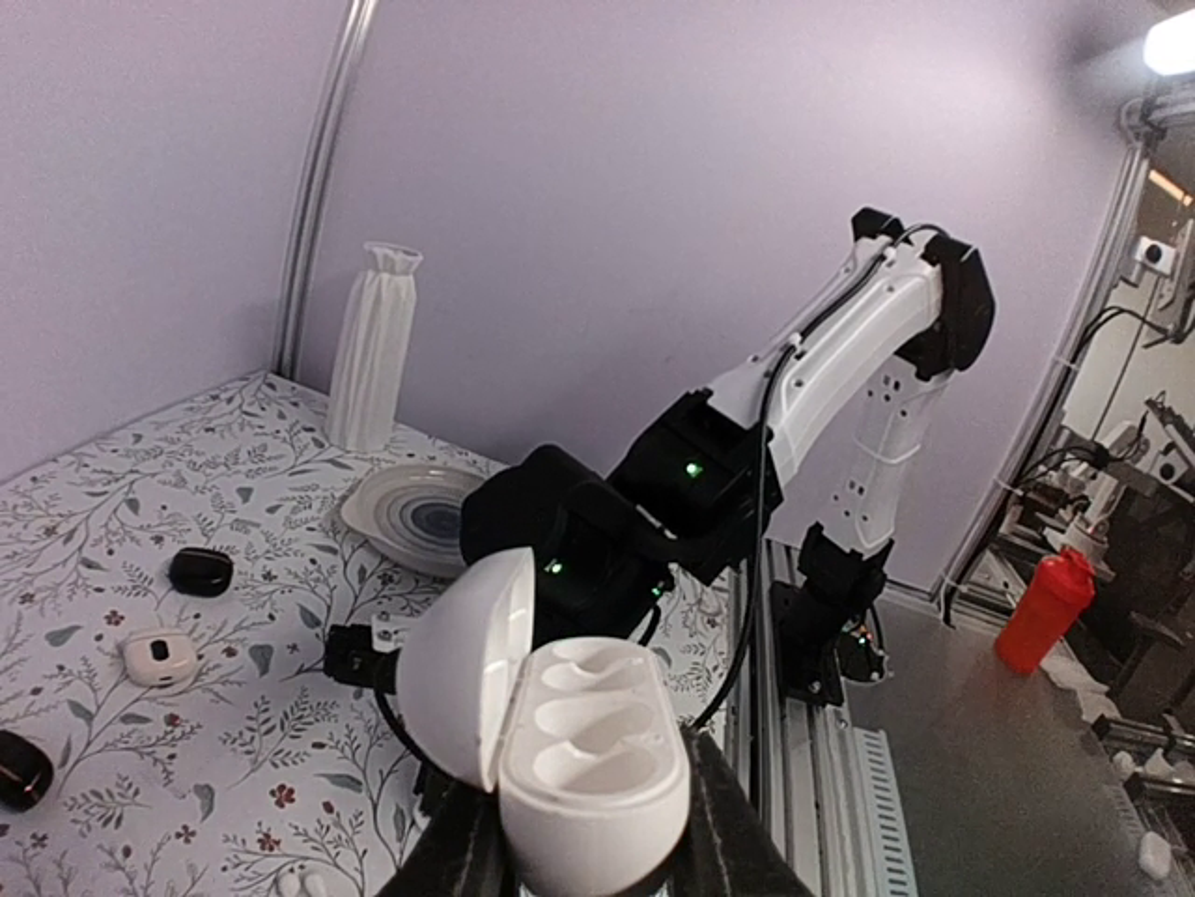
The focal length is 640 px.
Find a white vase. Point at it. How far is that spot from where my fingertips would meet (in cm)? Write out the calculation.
Where the fingertips would meet: pixel (593, 761), depth ≈ 9.4 cm
White vase: pixel (379, 316), depth ≈ 66.1 cm
Ahead = object depth - fingertip depth = 66.1 - 9.4 = 56.7 cm
Right of the fingertips ≈ -23.1 cm
Down from the fingertips ≈ -18.5 cm
Straight-line distance = √(ahead² + right² + down²) = √(56.7² + (-23.1)² + (-18.5)²) = 64.0 cm
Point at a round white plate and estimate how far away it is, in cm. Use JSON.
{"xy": [404, 509], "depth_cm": 63.2}
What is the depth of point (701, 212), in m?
0.71
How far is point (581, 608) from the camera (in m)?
0.29
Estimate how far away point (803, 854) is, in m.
0.38
